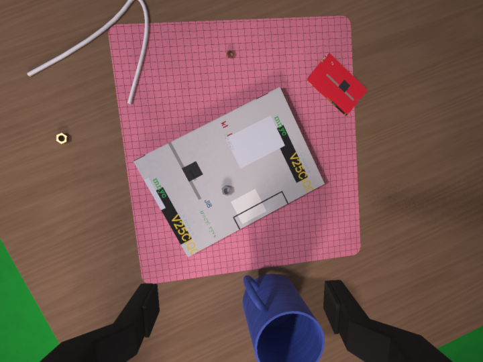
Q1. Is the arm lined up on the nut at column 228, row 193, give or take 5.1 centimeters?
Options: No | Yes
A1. Yes

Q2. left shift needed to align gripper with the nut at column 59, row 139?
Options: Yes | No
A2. Yes

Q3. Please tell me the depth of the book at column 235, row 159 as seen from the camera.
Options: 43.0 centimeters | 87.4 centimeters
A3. 43.0 centimeters

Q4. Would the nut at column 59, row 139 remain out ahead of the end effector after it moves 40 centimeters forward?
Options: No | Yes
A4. No

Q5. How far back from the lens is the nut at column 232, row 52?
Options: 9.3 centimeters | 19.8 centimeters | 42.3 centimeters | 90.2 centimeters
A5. 42.3 centimeters

